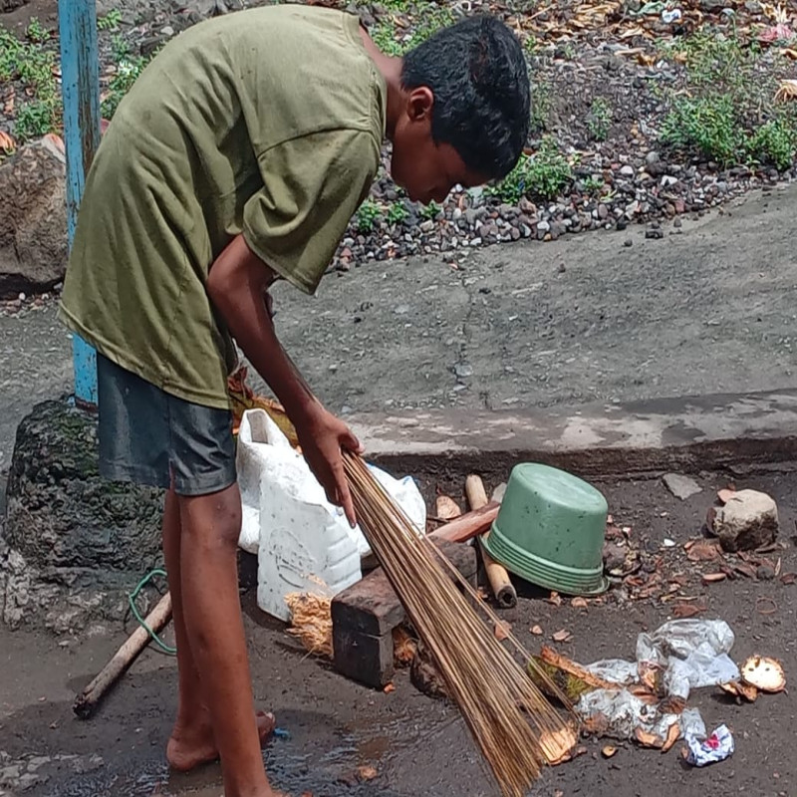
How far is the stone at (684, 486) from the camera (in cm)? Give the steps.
Opposite edges: (665, 486), (700, 487)
True size ≈ 11.0 cm
Size in the image = √((700 − 665)² + (487 − 486)²) = 35 px
Focal length ≈ 1230 px
Depth = focal length × true size / size in the image = 1230 × 11.0 / 35 = 386.6 cm
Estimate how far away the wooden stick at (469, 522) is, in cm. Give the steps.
Opposite edges: (430, 538), (500, 505)
True size ≈ 22.1 cm
Size in the image = √((500 − 430)² + (538 − 505)²) = 77 px
Depth = focal length × true size / size in the image = 1230 × 22.1 / 77 = 353.0 cm
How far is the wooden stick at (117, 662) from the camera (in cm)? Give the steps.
Opposite edges: (171, 602), (76, 715)
True size ≈ 38.1 cm
Size in the image = √((171 − 76)² + (715 − 602)²) = 148 px
Depth = focal length × true size / size in the image = 1230 × 38.1 / 148 = 316.6 cm
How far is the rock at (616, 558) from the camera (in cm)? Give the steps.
Opposite edges: (611, 542), (611, 572)
True size ≈ 8.6 cm
Size in the image = 572 − 542 = 30 px
Depth = focal length × true size / size in the image = 1230 × 8.6 / 30 = 352.6 cm
